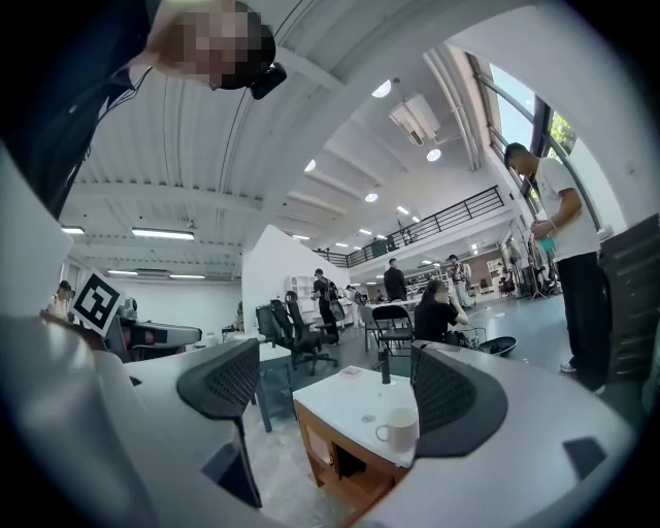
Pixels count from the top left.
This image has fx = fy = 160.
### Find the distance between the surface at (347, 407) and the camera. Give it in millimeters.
Roughly 481 millimeters from the viewpoint.

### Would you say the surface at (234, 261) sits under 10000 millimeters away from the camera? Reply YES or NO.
YES.

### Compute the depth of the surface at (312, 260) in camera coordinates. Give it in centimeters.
I'd say 526.3 centimeters.

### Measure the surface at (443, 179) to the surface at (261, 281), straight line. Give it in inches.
Somewhere around 281.3 inches.

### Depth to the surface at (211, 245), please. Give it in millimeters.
About 3119 millimeters from the camera.

